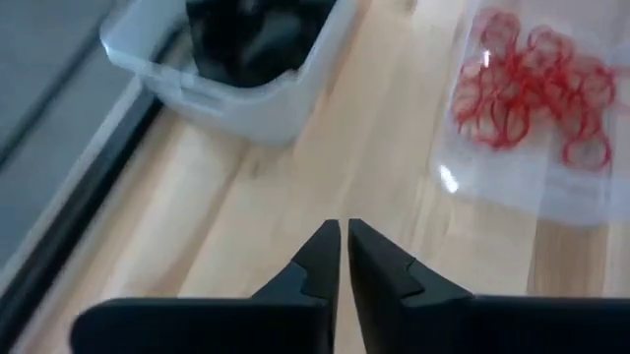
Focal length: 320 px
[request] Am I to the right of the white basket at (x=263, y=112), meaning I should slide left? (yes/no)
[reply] yes
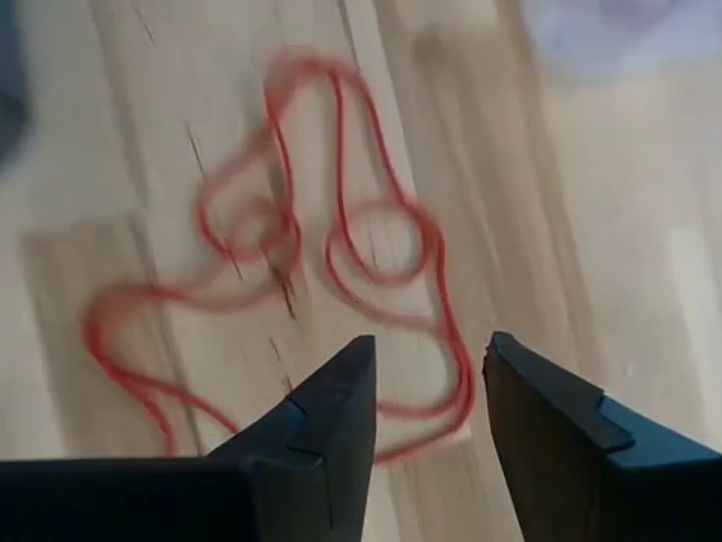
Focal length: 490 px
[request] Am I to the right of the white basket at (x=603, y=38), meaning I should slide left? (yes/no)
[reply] no
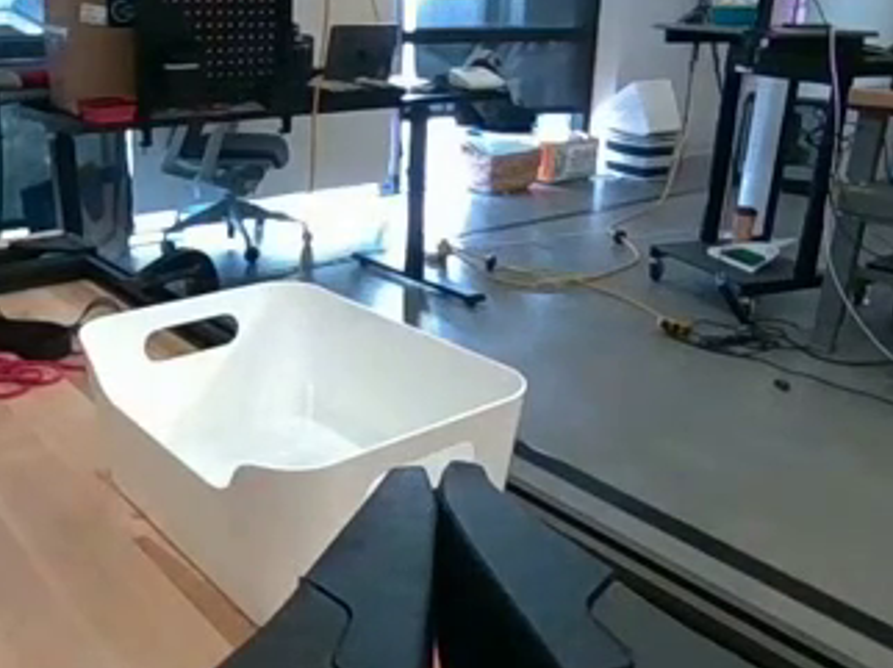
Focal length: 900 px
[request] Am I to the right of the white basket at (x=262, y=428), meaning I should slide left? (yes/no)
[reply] yes
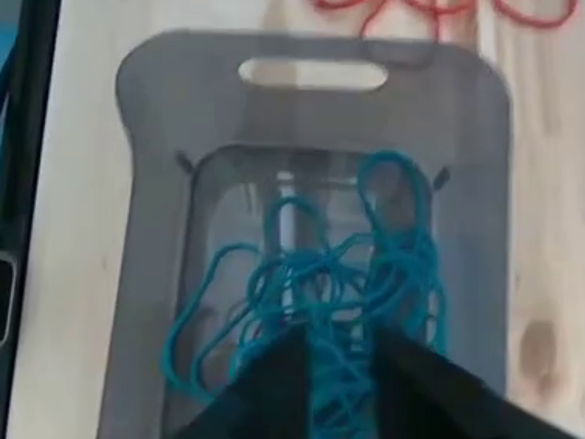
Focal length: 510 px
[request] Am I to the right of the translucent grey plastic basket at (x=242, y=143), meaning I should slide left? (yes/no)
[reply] yes
